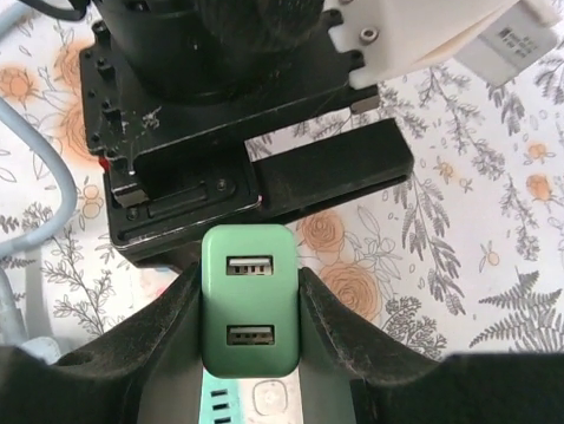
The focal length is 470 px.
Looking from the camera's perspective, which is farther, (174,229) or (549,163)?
(549,163)

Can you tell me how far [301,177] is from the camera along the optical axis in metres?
0.15

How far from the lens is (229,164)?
0.495 feet

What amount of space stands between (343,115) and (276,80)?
0.575 feet

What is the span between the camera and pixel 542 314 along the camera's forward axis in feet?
0.99

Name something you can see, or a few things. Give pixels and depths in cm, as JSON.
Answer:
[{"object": "strip", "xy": [269, 402], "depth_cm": 22.1}, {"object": "green plug", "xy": [249, 331], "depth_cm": 11.9}]

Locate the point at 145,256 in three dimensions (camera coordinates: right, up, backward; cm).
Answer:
(-4.6, -1.5, -15.5)

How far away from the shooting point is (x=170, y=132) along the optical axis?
0.454ft

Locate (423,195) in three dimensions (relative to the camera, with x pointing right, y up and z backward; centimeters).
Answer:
(9.1, 1.1, -30.5)

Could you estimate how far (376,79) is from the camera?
139mm

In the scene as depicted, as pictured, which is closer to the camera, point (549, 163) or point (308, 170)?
point (308, 170)

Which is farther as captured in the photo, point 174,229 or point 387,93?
point 387,93

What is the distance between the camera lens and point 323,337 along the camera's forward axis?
0.09m

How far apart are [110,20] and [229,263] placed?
0.07 metres

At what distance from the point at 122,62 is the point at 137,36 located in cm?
4.0

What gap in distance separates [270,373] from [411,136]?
23.4 centimetres

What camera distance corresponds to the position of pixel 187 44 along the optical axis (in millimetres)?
118

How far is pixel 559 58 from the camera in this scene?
363 millimetres
